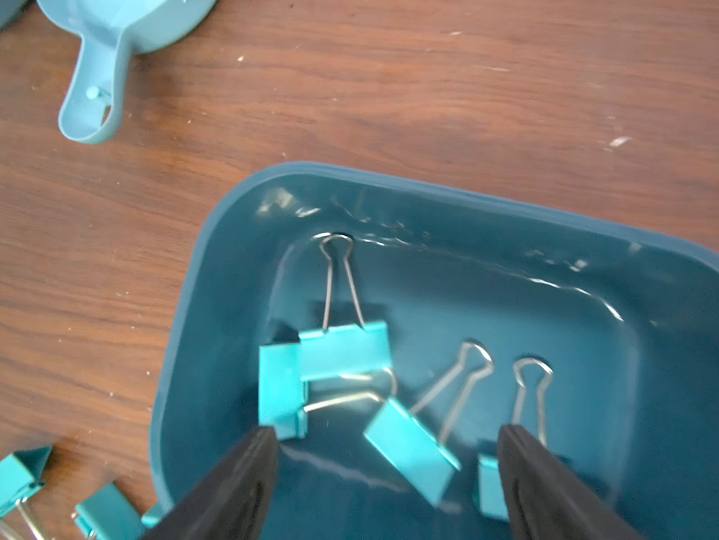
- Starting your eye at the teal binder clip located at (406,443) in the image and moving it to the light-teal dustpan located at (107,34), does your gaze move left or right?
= left
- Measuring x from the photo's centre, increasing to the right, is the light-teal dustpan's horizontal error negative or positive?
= negative
